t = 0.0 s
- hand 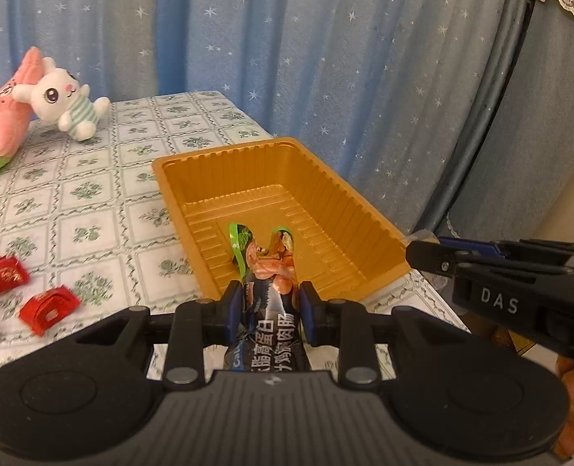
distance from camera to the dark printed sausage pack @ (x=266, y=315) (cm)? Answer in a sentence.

In camera coordinates, the dark printed sausage pack @ (x=266, y=315) has a depth of 13.2 cm.

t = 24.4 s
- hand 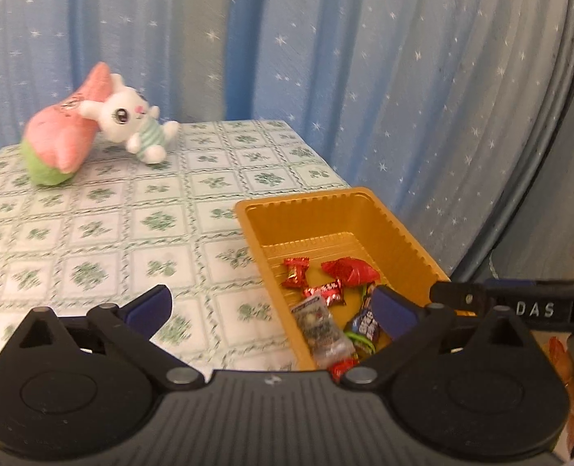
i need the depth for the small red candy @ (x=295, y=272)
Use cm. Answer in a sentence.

The depth of the small red candy @ (x=295, y=272) is 37.4 cm.

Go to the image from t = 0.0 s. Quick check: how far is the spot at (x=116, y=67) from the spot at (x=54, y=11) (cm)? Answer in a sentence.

Measured in 3D, the distance from the spot at (x=116, y=67) to the spot at (x=54, y=11) is 26.2 cm.

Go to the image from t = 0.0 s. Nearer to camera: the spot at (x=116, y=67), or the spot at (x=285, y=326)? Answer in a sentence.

Weighing the spot at (x=116, y=67) against the spot at (x=285, y=326) for camera distance, the nearer is the spot at (x=285, y=326).

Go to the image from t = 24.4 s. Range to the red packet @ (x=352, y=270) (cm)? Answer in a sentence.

The red packet @ (x=352, y=270) sits 35.9 cm from the camera.

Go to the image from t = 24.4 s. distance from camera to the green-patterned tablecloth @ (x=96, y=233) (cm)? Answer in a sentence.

The depth of the green-patterned tablecloth @ (x=96, y=233) is 37.7 cm.

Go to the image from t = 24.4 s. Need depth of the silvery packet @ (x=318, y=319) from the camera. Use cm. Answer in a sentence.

In camera coordinates, the silvery packet @ (x=318, y=319) has a depth of 31.3 cm.

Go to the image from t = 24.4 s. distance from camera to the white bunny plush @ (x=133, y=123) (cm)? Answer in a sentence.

The distance from the camera to the white bunny plush @ (x=133, y=123) is 46.2 cm.

